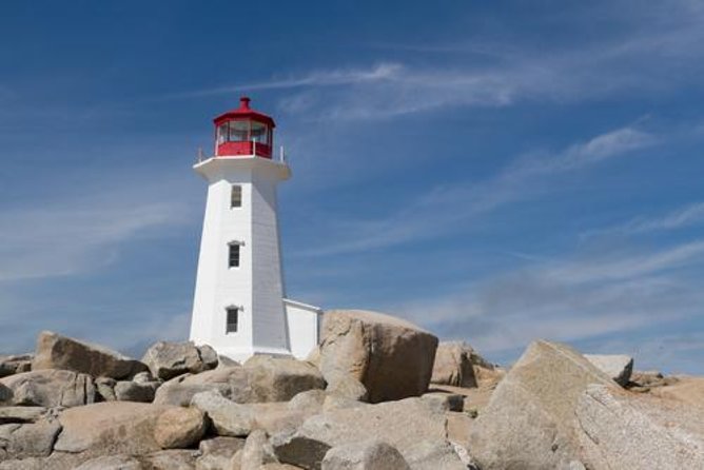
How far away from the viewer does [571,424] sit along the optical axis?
10.1 meters

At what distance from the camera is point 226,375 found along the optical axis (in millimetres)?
16156

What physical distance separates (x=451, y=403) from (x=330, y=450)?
492cm

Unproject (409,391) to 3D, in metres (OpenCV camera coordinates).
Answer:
(1.00, 2.72, 15.29)

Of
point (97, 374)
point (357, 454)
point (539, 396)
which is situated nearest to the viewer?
point (357, 454)

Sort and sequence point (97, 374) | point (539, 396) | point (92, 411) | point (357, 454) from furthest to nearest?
point (97, 374) > point (92, 411) > point (539, 396) > point (357, 454)

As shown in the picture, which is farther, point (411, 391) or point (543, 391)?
point (411, 391)

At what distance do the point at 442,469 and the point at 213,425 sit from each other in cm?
441

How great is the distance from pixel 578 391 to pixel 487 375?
10.9 meters

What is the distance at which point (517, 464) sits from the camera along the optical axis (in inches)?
402

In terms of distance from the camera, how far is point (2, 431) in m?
13.3

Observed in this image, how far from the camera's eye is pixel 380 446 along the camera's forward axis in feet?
29.4

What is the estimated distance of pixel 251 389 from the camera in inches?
586

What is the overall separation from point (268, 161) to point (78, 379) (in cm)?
1937

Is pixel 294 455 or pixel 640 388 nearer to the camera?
pixel 294 455

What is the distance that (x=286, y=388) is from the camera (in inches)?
579

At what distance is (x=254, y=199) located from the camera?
3391 cm

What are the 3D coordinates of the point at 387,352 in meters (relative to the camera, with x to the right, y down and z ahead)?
(0.59, 1.98, 14.82)

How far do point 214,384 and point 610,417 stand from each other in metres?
8.01

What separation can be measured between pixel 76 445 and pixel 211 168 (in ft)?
74.0

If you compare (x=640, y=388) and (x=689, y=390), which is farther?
(x=640, y=388)

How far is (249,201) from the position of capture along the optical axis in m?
33.8

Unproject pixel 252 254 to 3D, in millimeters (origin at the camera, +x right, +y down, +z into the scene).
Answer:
(-3746, 733, 33094)
